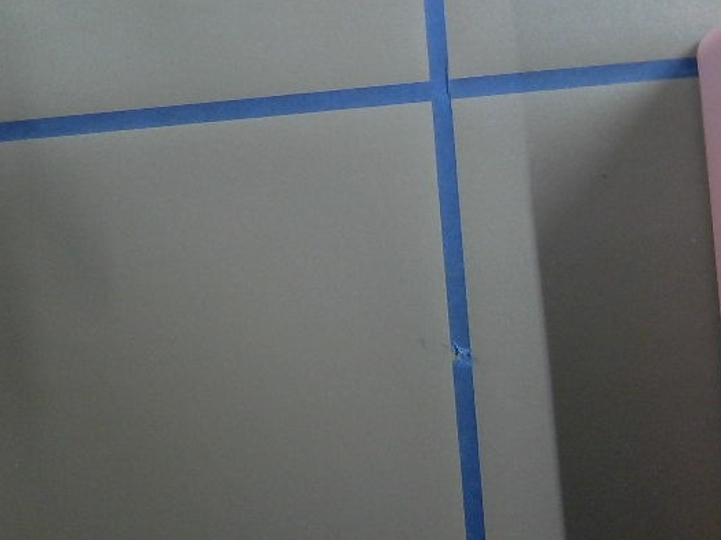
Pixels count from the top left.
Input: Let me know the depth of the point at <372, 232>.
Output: It's about 32.9 centimetres away.
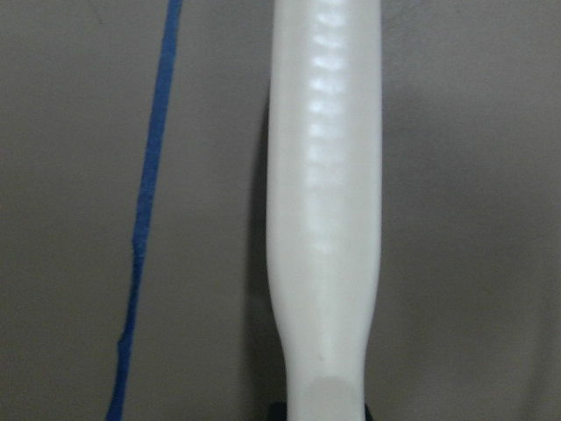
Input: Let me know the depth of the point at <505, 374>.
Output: It's about 23.7 centimetres away.
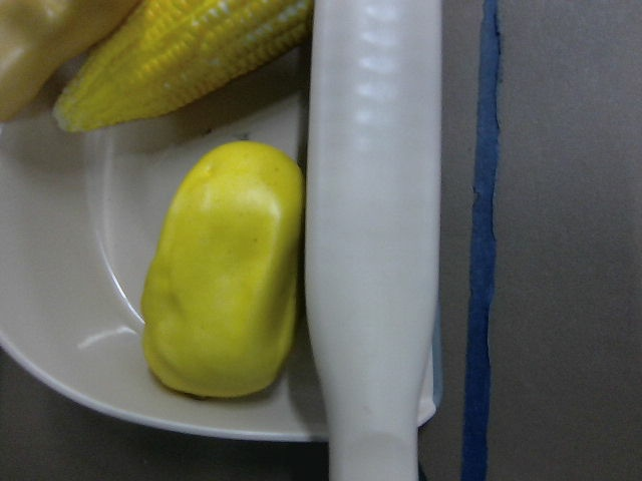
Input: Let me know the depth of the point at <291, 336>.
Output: It's about 16.6 centimetres away.
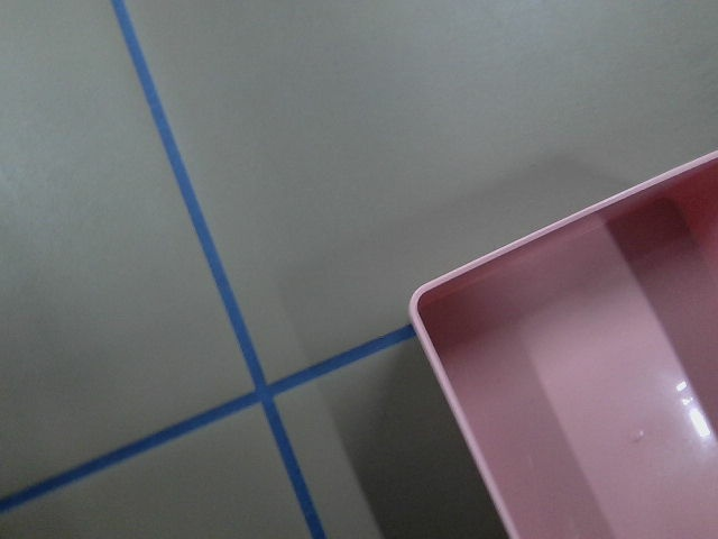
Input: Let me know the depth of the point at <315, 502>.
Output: It's about 39.3 centimetres away.
